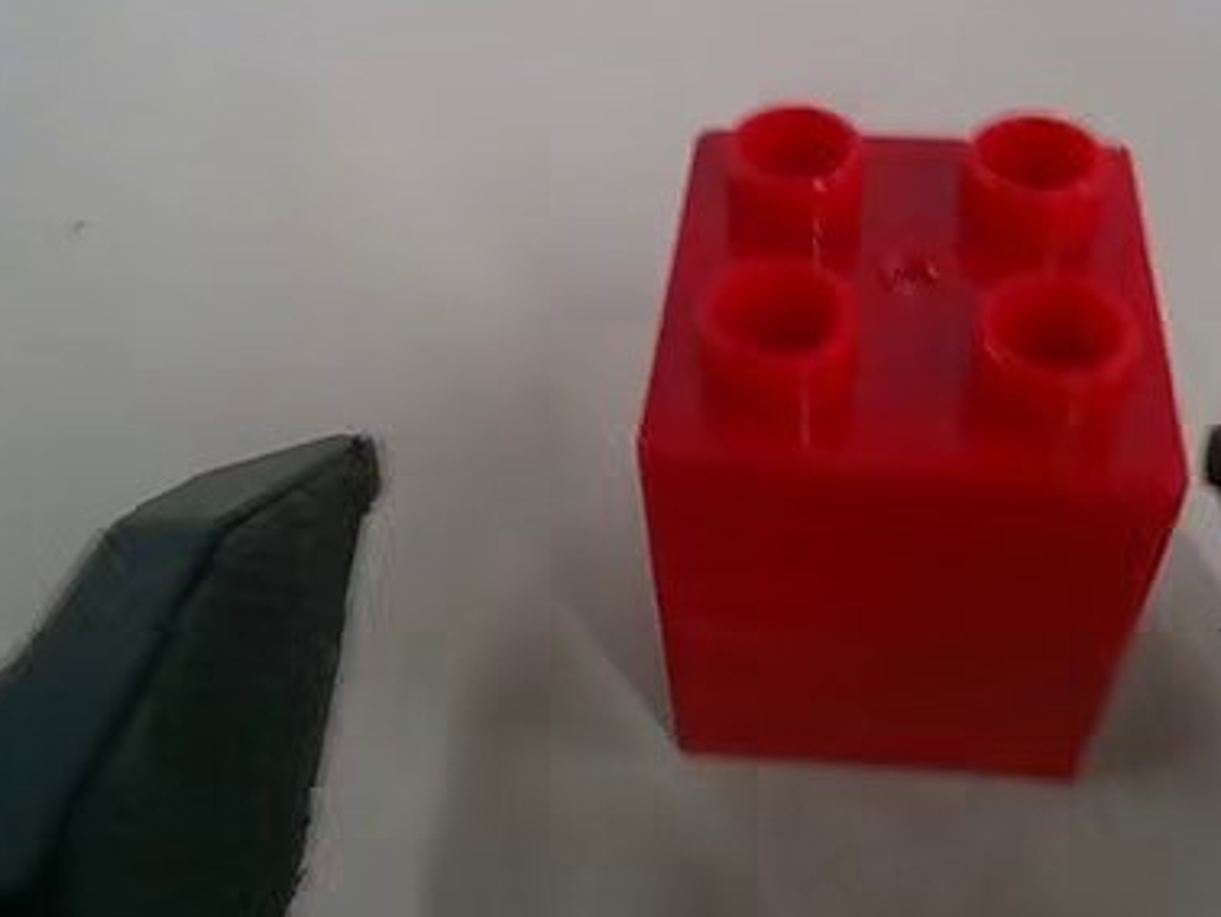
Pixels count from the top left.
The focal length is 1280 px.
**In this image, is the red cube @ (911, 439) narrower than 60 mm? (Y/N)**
Y

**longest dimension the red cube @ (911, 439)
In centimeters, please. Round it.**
approx. 5 cm

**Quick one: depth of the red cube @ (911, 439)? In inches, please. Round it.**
approx. 3 in

